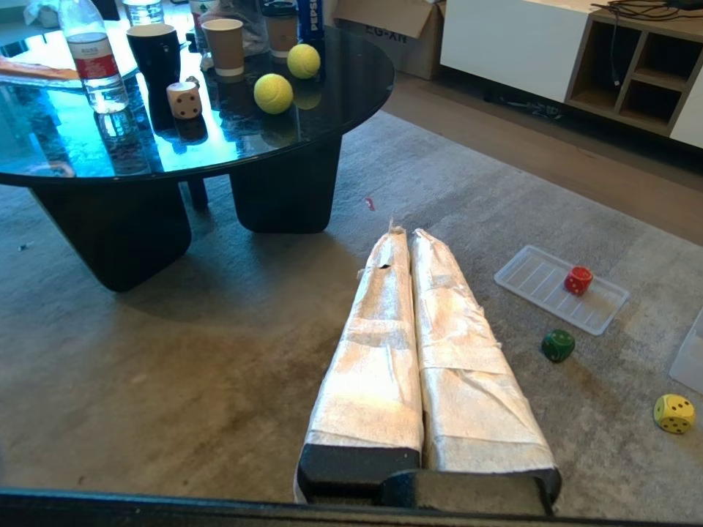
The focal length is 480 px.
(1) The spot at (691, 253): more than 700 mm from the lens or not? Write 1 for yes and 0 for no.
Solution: 1
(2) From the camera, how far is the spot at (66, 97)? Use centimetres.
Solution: 88.0 cm
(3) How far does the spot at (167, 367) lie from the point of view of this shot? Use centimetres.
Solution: 95.0 cm
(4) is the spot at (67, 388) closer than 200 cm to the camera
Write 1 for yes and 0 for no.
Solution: 1
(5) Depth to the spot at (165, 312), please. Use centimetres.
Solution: 106.4 cm
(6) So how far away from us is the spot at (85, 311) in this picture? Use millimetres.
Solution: 1068 mm
